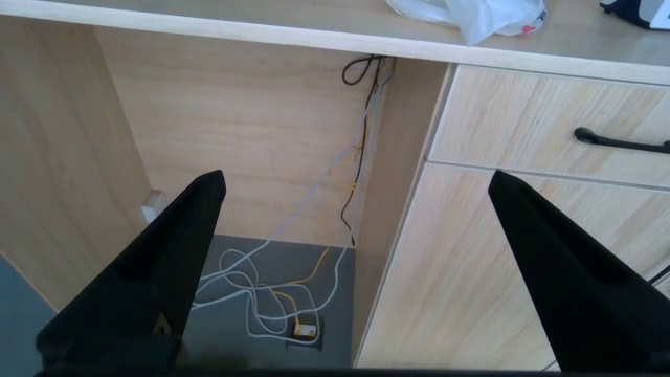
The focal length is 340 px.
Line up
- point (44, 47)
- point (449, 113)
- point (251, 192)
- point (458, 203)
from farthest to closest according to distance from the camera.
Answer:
point (251, 192), point (44, 47), point (458, 203), point (449, 113)

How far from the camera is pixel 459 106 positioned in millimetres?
383

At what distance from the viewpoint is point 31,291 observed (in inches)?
34.73

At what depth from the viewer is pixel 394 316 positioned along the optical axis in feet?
2.288

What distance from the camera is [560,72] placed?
0.346 m

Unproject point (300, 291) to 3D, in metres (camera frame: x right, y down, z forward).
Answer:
(-0.104, 0.329, 1.152)

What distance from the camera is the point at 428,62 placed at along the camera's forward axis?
1.493 feet

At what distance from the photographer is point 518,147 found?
1.354ft

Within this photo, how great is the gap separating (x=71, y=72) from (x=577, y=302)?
1002mm

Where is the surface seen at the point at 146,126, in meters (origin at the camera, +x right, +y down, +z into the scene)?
(-0.543, -0.196, 1.002)

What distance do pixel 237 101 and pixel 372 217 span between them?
1.553 ft

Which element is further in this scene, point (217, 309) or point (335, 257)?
point (335, 257)

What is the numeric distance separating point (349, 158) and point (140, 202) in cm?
69.7

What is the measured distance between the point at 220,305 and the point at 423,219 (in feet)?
2.828

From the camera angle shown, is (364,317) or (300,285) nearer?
(364,317)

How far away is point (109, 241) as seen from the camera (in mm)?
1017

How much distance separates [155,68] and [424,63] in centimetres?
72.1

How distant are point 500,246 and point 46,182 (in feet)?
3.127

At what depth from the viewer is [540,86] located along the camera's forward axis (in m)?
0.362

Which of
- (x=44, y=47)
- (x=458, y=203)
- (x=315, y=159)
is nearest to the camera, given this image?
(x=458, y=203)

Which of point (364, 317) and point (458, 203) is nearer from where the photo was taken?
point (458, 203)

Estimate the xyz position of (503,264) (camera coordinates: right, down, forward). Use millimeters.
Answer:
(281, 117, 563)

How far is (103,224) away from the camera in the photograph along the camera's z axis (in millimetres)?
980
